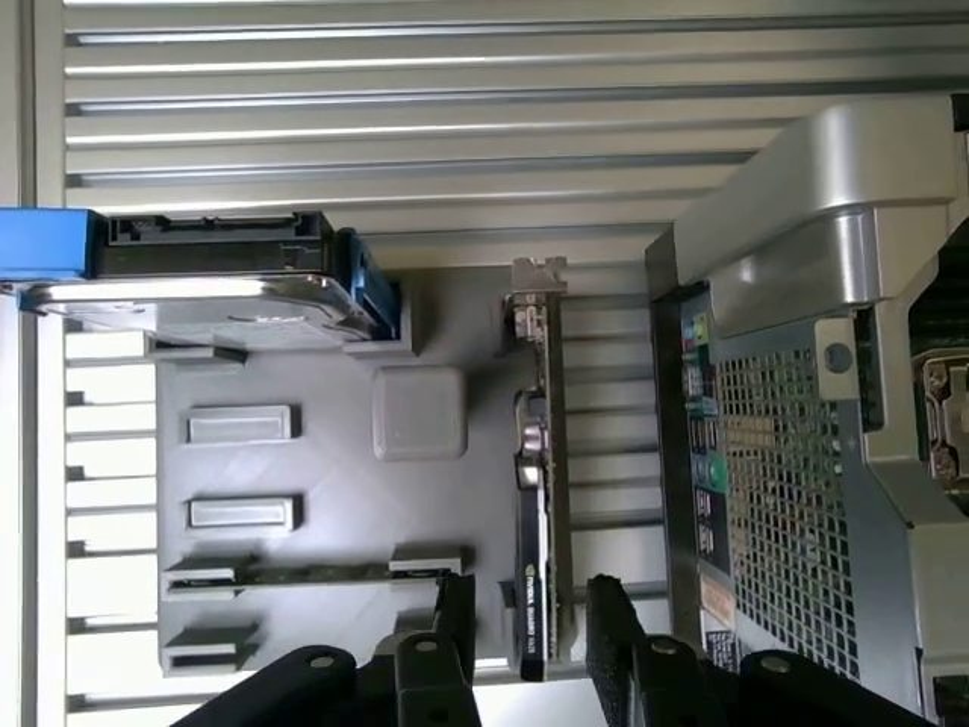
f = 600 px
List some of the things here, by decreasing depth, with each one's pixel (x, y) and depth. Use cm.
1. gray plastic tray: [361, 508]; 31.4 cm
2. silver computer case: [848, 539]; 18.3 cm
3. hard drive: [294, 282]; 17.6 cm

